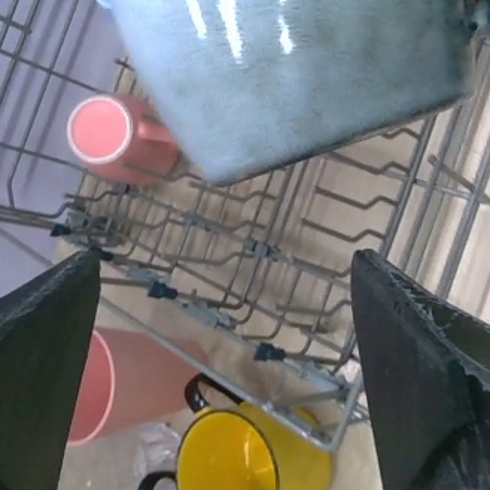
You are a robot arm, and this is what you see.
**Question:** If a laser pointer held at the pink cup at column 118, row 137 put its dot on the yellow mug, in which direction across the image was it shining, right or left?
**Answer:** right

**Question:** Turning the image 90 degrees clockwise, in which half would the pink cup land, bottom or top?
**Answer:** top

